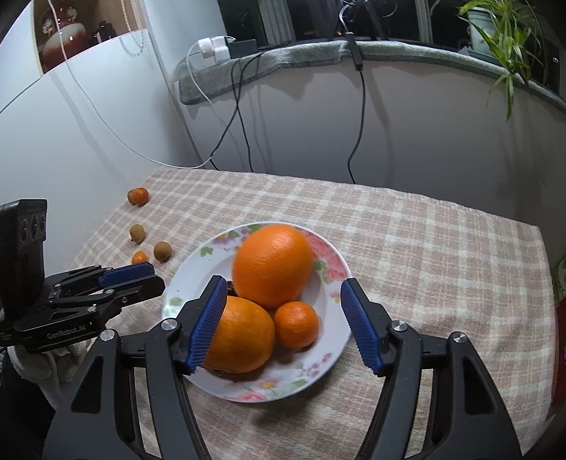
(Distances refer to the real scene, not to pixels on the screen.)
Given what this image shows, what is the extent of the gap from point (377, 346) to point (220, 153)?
24.37 inches

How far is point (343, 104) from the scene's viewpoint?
0.35 metres

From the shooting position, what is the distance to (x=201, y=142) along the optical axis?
0.58 meters

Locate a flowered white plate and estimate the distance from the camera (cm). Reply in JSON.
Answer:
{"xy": [327, 364], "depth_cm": 13.2}

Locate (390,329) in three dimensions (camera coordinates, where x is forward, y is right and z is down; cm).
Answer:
(7.2, 4.1, 3.8)

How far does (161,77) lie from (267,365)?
66.0cm

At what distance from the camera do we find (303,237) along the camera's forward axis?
185 millimetres

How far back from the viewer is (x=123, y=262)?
29.2cm

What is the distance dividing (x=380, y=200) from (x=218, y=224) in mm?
224

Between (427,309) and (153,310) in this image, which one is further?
(153,310)

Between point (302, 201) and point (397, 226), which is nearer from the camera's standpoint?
point (397, 226)

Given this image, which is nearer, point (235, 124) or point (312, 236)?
point (312, 236)

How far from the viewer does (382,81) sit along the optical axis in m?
0.28

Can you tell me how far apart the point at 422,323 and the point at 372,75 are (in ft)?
1.19

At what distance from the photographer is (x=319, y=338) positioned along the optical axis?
158mm

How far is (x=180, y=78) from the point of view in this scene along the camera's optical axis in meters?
0.43

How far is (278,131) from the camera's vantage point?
1.498 ft

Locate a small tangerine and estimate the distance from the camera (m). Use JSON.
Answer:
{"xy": [297, 324], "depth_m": 0.150}

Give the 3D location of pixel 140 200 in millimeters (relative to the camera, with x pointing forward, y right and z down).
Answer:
(390, -293, -60)
